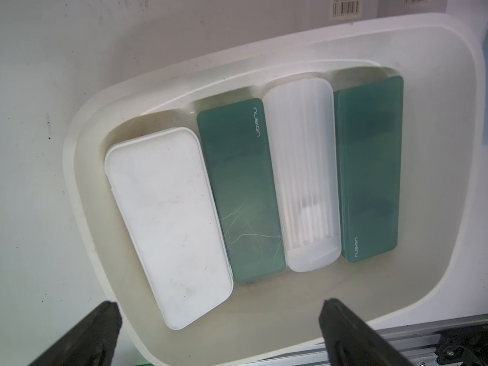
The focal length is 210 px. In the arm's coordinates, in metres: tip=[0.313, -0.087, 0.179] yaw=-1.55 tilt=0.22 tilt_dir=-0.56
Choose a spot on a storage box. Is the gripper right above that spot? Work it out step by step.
Storage box: at (78, 186)
Going straight down, the gripper lands at: (207, 201)
Gap right in the image: about -0.099 m
Gap up in the image: about 0.032 m
Image right, in the arm's axes = (cos(yaw), sin(yaw)) = (cos(-1.55), sin(-1.55)) = (0.021, -1.000)
Image up, in the arm's axes = (-sin(yaw), cos(yaw)) = (1.000, 0.021)
Move = gap right * image right + gap up * image up = -0.099 * (0.021, -1.000) + 0.032 * (1.000, 0.021) = (0.030, 0.100) m
New position = tip + move = (0.313, -0.087) + (0.030, 0.100) = (0.343, 0.013) m
Length of the move = sqrt(0.030^2 + 0.100^2) = 0.104 m
Lined up (within 0.02 m)? 0.104 >= 0.02, so no
